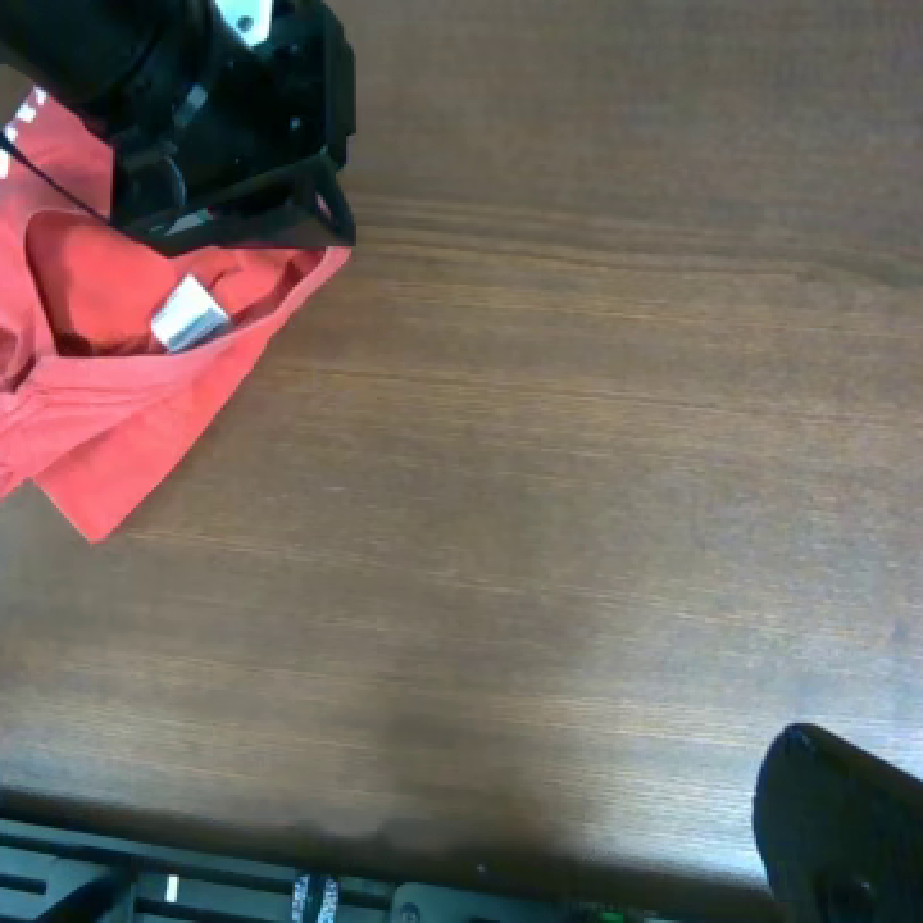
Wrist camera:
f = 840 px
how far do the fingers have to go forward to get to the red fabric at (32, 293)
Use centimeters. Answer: about 35.2 cm
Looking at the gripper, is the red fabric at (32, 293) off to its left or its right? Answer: left
